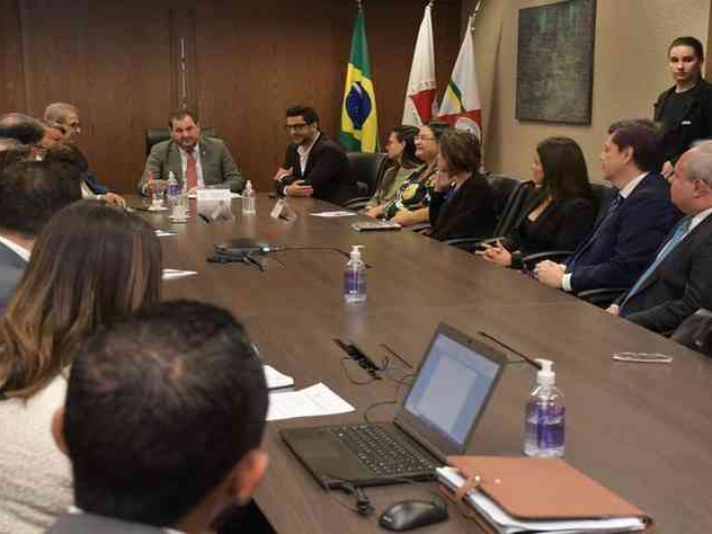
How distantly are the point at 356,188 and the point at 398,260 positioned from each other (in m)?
3.33

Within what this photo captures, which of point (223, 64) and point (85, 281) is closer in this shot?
point (85, 281)

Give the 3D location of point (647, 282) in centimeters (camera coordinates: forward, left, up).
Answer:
(349, -104, -5)

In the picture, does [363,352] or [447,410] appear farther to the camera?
[363,352]

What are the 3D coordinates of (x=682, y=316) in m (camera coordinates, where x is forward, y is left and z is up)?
(3.23, -1.08, -0.16)

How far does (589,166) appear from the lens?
6.79 m

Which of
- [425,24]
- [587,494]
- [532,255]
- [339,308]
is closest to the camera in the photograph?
[587,494]

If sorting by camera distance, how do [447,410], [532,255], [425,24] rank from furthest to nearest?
[425,24]
[532,255]
[447,410]

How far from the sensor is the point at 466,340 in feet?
6.01

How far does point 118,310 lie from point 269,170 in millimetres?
7505

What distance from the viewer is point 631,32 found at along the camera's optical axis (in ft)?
20.3

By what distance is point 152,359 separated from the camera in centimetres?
92

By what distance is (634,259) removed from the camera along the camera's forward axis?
152 inches

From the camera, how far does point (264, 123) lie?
9.02 m

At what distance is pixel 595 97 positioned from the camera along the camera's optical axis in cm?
664

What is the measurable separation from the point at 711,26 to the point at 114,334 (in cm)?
492

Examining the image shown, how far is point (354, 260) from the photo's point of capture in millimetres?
3139

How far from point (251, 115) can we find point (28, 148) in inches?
211

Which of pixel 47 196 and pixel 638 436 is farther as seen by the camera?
pixel 47 196

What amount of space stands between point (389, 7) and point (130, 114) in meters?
2.53

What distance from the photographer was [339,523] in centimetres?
154

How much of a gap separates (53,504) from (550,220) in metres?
3.36

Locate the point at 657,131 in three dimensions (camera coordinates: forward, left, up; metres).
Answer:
(4.03, -1.25, 0.56)
